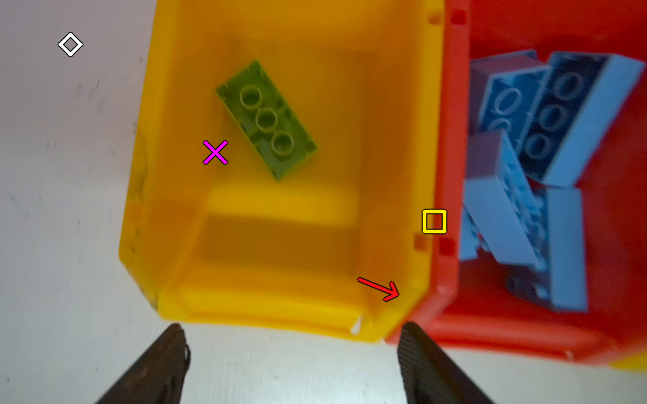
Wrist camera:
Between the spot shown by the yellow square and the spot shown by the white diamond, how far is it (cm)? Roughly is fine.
25 centimetres

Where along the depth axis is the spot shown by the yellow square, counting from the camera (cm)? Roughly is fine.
12 centimetres

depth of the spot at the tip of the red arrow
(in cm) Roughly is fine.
13 centimetres

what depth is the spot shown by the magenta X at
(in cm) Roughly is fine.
17 centimetres

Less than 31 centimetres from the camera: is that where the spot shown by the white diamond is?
yes

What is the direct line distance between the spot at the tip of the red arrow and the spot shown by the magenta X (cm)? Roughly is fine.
13 centimetres

